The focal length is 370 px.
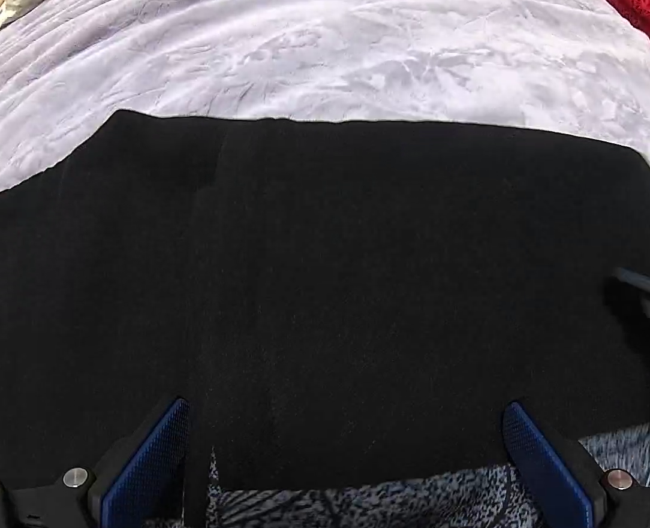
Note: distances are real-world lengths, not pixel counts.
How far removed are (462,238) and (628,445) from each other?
0.354ft

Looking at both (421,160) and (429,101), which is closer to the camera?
(421,160)

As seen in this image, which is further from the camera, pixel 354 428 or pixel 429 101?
pixel 429 101

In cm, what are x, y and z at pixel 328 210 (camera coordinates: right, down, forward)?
(0.1, -1.9, 13.4)

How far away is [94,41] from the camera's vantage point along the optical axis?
0.256 m

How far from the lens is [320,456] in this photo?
103mm

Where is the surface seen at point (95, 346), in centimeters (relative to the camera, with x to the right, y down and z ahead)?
(-9.0, 3.0, 12.2)

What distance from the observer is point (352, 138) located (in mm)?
146

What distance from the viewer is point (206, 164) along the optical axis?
15.1 cm

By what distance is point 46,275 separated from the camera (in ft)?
0.432

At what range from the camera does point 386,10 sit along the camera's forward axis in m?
0.239

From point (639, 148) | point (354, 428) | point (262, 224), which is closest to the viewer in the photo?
point (354, 428)

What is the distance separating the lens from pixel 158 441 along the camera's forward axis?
8.7 centimetres

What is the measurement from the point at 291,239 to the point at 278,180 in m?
0.024

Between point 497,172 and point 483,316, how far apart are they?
68 millimetres

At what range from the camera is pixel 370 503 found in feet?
0.317

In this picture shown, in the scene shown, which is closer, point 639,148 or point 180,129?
point 180,129

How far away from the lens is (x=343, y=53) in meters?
0.213

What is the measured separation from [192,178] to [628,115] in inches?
12.51

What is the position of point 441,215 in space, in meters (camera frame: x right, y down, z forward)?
(0.045, -0.019, 0.138)

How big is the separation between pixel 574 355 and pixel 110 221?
0.196 meters

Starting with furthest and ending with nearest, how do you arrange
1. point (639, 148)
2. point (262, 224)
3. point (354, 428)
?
point (639, 148), point (262, 224), point (354, 428)

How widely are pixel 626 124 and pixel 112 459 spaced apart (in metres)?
0.351
